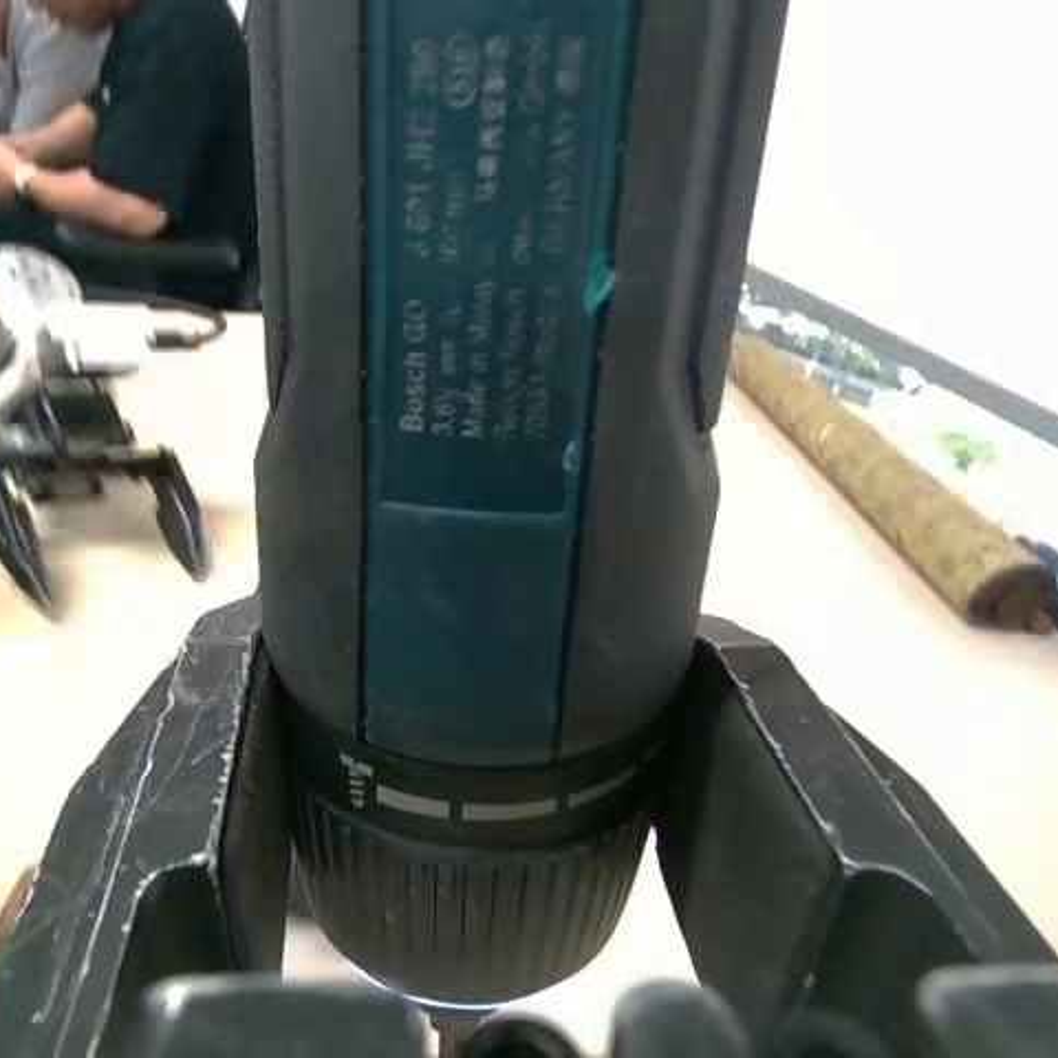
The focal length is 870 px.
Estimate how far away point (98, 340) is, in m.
0.398
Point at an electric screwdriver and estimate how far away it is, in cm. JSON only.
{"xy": [503, 241], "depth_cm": 5.6}
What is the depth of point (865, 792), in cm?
6.1
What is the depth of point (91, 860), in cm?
5.7
